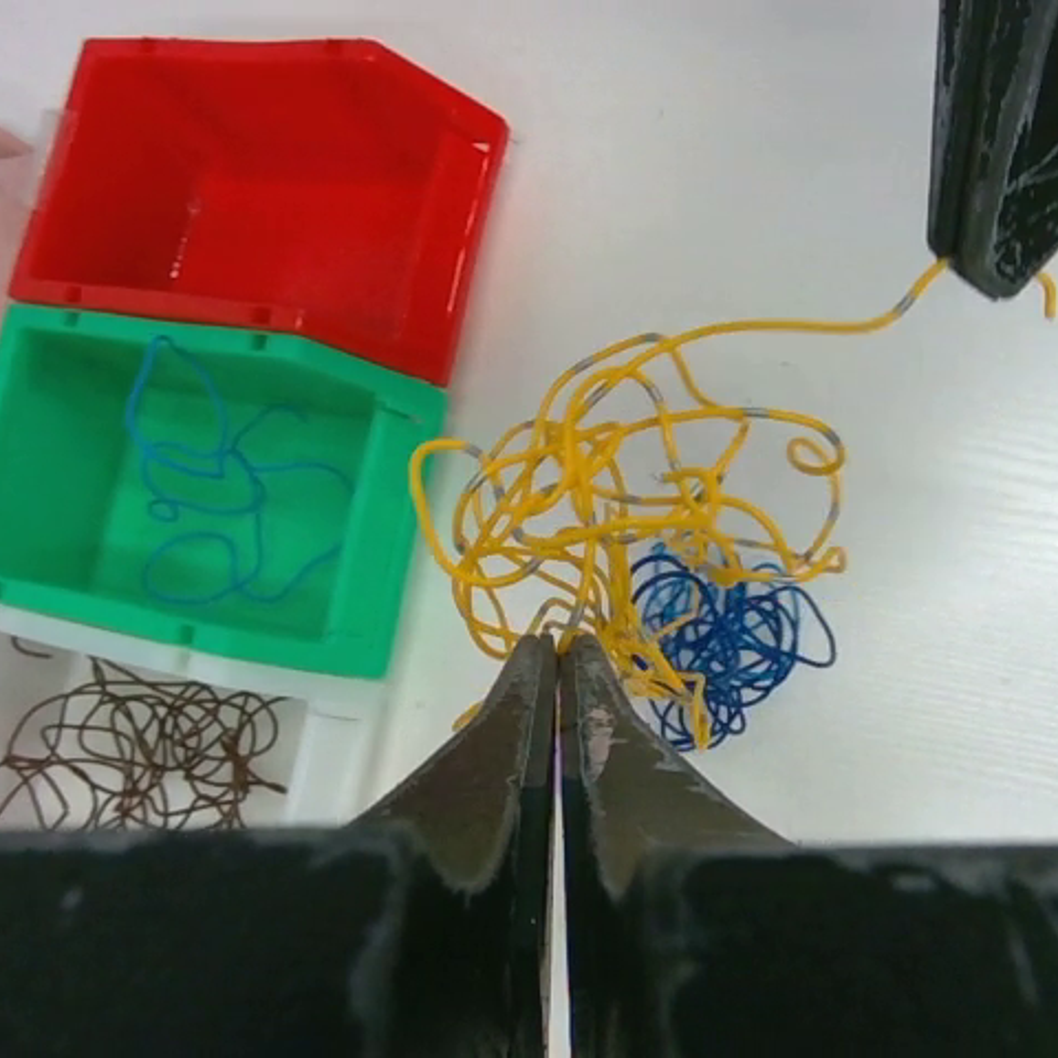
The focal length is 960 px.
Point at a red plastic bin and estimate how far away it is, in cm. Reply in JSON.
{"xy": [274, 166], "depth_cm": 45.3}
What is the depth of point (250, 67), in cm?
38.8
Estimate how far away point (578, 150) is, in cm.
42.4
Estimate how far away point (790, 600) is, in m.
0.37
